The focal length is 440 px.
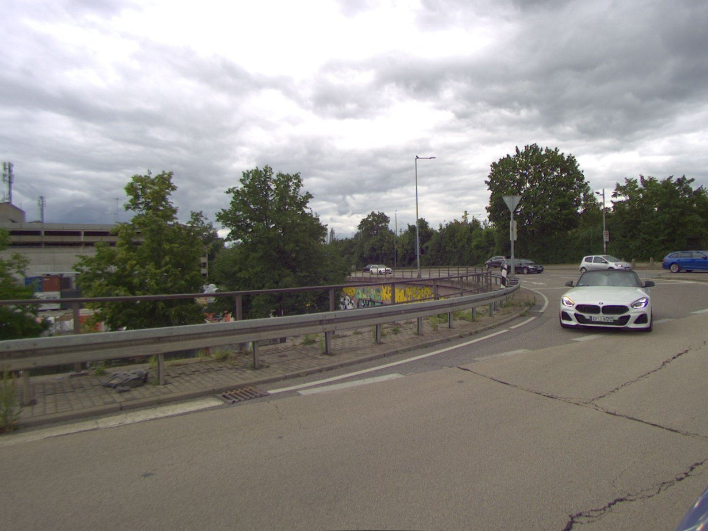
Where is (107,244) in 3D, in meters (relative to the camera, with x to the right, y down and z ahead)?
(-13.43, -1.10, 24.66)

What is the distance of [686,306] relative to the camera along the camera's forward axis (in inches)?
491

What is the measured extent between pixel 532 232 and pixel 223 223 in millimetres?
45304

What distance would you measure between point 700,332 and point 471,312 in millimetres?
4855

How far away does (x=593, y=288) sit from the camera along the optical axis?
982 centimetres

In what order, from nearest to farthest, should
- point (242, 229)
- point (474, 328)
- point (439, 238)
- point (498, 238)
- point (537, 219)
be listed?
point (474, 328)
point (242, 229)
point (537, 219)
point (498, 238)
point (439, 238)

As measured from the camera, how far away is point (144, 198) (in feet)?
90.2

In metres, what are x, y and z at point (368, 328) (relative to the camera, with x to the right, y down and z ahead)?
(0.31, 1.31, 9.49)

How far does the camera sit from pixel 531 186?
187 feet

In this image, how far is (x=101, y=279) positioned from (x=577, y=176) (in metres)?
53.3

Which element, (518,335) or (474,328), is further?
(474,328)

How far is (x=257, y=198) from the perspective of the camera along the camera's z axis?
95.2 feet

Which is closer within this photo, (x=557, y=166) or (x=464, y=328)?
(x=464, y=328)

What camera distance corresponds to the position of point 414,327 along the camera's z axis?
996 centimetres

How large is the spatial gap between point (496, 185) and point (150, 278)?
1901 inches

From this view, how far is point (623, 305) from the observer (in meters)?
8.94

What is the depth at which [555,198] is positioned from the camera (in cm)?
5428

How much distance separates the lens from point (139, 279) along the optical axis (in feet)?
81.6

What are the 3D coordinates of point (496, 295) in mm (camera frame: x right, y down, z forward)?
(4022, 813, 12211)

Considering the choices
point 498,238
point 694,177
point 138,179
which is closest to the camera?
point 138,179

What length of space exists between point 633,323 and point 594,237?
49010 mm

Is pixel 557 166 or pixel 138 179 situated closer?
pixel 138 179

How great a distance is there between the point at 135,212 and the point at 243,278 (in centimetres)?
719
